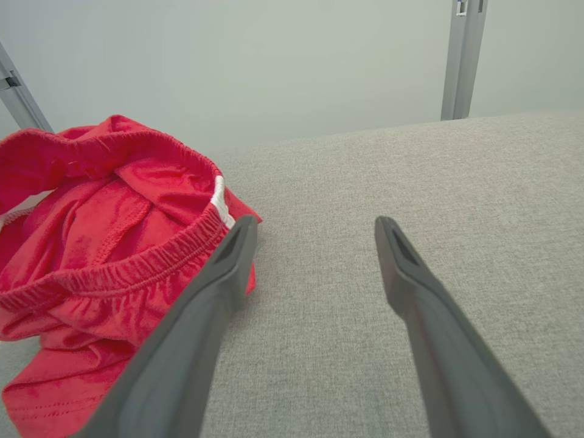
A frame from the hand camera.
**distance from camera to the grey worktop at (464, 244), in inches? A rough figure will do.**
9

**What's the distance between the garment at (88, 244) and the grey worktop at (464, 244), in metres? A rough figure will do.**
0.25

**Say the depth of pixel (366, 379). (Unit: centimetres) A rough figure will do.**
17

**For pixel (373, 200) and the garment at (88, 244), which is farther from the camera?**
pixel (373, 200)

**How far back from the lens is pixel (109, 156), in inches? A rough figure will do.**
8

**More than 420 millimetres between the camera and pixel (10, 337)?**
No.

